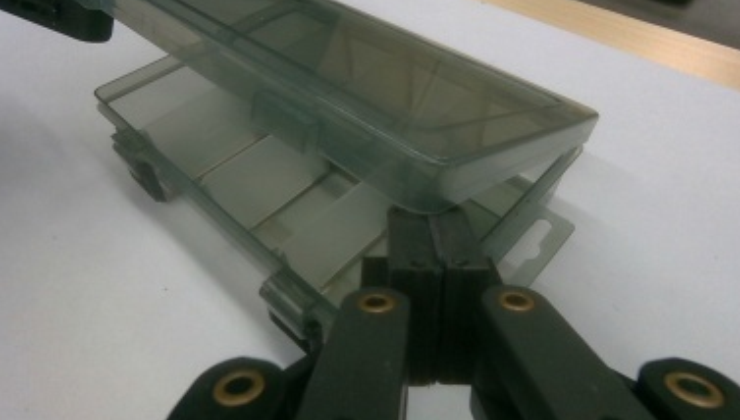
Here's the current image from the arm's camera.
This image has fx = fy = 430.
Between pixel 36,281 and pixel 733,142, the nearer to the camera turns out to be pixel 36,281.
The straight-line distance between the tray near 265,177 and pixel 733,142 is 25.6 centimeters.
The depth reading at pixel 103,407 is 15.9 centimeters.
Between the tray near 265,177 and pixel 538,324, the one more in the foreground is pixel 538,324.
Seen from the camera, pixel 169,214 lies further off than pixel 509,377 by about 15.6 centimeters.
